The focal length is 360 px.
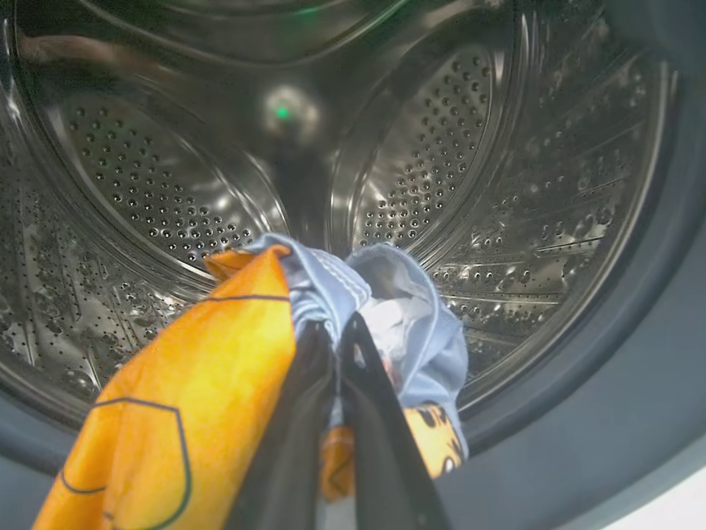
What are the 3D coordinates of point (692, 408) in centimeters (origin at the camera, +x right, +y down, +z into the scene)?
(12.9, 5.5, 13.5)

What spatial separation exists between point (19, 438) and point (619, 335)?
0.28 metres

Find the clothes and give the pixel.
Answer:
(199, 369)

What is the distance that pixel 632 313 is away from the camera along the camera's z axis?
0.16m

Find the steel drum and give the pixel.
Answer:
(169, 191)

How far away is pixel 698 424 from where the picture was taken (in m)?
0.13

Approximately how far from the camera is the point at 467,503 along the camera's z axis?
0.643 feet

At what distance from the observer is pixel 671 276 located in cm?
14.1

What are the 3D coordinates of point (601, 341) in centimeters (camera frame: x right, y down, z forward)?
(11.9, 3.6, 17.4)

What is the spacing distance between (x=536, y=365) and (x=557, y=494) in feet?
0.20

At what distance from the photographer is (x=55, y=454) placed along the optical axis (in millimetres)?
162

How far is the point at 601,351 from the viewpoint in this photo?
0.17 metres

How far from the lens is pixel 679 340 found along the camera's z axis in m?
0.14

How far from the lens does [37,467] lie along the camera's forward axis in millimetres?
152
